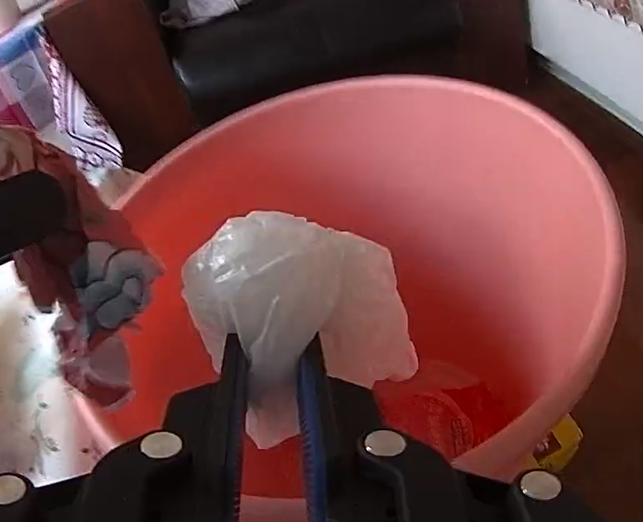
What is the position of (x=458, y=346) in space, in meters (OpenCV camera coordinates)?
(0.097, 0.061, 0.349)

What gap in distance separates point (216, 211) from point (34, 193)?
16.5 cm

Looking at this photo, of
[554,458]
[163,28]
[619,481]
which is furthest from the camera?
[163,28]

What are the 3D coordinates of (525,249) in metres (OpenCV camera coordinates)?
(0.105, -0.004, 0.246)

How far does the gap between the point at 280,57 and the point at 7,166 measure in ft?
2.684

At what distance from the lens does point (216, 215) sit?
27.8 cm

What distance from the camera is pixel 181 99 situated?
88.3cm

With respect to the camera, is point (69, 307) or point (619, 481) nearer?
point (69, 307)

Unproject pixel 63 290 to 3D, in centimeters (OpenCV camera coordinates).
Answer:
(-7.3, 1.0, 13.3)

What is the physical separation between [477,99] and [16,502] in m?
0.237

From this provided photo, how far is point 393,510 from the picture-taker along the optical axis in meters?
0.074

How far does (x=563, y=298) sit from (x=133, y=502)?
19.4 cm

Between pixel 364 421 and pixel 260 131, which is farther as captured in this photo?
pixel 260 131

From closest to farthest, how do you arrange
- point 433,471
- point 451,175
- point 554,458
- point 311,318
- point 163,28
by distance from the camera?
1. point 433,471
2. point 311,318
3. point 451,175
4. point 554,458
5. point 163,28

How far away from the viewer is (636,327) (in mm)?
638

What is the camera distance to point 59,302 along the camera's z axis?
134mm

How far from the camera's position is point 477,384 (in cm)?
34.8

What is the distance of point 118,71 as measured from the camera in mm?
821

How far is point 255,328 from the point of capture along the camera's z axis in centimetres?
11.6

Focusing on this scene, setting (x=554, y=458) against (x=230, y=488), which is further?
(x=554, y=458)

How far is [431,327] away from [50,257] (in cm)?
28.0

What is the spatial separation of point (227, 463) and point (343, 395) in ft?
0.093

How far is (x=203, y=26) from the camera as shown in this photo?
87.8 cm
